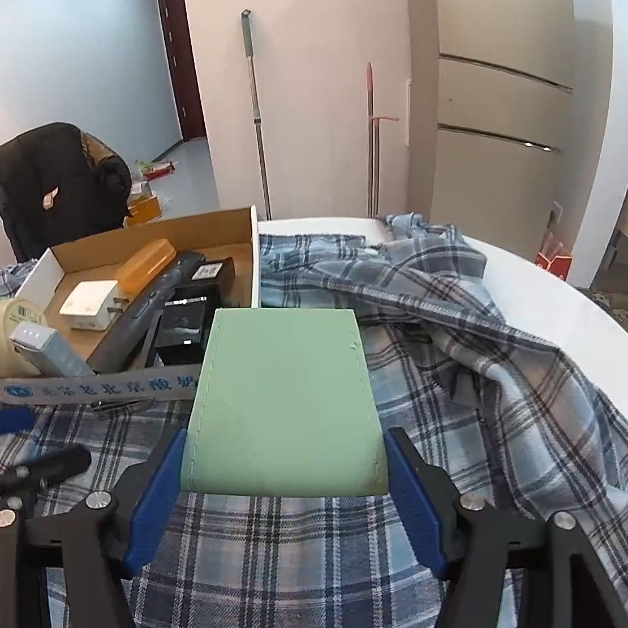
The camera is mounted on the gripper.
Depth of the black jacket from the viewer, in inches? Return JSON.

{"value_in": 43.9}

Let's figure out how wide the flat green case is. (in inches) Return JSON.

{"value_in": 2.7}

i need the depth for the box
(in inches) Return JSON.

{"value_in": 8.3}

Can you tell how far the flat green case is from the camera, in inches? Return JSON.

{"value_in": 5.1}

